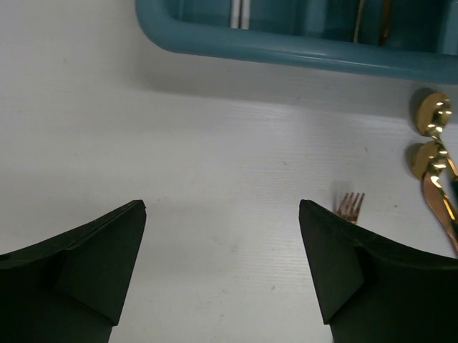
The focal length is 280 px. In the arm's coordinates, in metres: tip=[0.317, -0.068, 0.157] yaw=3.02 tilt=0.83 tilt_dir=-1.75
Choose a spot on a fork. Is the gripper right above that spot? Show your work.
Fork: at (351, 206)
Spot straight below the gripper: (217, 181)
Offset right in the picture ≈ 0.146 m
Offset up in the picture ≈ -0.029 m
Picture right, in the arm's axes = (cos(yaw), sin(yaw)) = (cos(3.02), sin(3.02)) = (-0.993, 0.121)
Picture up, in the arm's axes = (-sin(yaw), cos(yaw)) = (-0.121, -0.993)
Move = offset right × picture right + offset up × picture up = 0.146 × (-0.993, 0.121) + (-0.029) × (-0.121, -0.993) = (-0.141, 0.046) m
Target = tip + move = (0.317, -0.068) + (-0.141, 0.046) = (0.176, -0.022) m
Distance to move = √((-0.141)² + 0.046²) = 0.148 m
Lined up (within 0.02 m)? 0.148 ≥ 0.02, so no
